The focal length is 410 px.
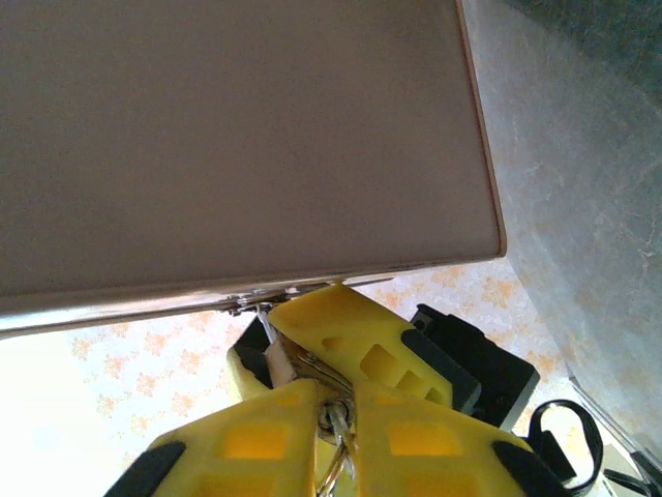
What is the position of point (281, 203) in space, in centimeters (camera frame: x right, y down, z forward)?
(-1.3, -1.0, 10.2)

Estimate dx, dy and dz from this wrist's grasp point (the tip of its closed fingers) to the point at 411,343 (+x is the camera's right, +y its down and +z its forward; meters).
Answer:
(0.022, -0.007, 0.024)

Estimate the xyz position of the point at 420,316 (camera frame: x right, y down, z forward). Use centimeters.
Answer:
(3.9, 3.3, 18.7)

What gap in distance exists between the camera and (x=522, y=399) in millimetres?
136

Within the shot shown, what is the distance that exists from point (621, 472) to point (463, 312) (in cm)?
29.7

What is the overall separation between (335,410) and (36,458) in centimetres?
117.6

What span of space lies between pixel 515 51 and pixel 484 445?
21.2 cm

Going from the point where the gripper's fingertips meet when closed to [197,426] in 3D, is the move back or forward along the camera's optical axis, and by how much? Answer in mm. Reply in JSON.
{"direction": "back", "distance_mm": 24}

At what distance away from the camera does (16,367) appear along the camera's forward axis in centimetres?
95.5

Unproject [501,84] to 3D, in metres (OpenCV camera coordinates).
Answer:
(0.106, -0.102, 0.256)

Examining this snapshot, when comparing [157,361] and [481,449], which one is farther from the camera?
[157,361]

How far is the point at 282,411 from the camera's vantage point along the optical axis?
74mm

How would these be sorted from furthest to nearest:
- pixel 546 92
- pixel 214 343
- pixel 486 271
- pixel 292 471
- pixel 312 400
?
pixel 214 343, pixel 486 271, pixel 546 92, pixel 312 400, pixel 292 471

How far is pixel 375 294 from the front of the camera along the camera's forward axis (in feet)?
2.469

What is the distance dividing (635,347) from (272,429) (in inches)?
12.01

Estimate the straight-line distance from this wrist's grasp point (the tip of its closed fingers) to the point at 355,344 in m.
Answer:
0.020

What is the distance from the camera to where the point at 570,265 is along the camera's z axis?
12.72 inches

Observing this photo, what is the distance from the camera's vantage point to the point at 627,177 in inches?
6.83

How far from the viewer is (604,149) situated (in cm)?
17.9

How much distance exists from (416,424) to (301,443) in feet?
0.068

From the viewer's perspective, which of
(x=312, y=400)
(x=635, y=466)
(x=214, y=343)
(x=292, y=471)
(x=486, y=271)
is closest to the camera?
(x=292, y=471)

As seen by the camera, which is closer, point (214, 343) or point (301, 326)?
point (301, 326)

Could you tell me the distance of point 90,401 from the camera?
35.82 inches

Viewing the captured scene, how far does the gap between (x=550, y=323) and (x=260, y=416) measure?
59.1 cm

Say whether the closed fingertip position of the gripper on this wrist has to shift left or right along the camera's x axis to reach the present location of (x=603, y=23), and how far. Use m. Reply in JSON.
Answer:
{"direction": "right", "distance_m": 0.091}

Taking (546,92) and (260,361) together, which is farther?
(546,92)

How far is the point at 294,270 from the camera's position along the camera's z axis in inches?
3.99
